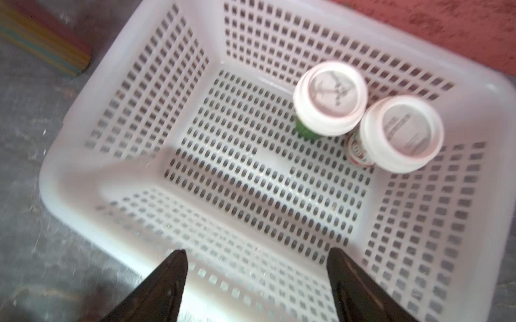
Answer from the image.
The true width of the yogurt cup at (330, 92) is 2.8 in.
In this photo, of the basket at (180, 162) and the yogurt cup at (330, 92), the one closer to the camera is the yogurt cup.
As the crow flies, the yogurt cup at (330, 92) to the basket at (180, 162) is 8.1 in.
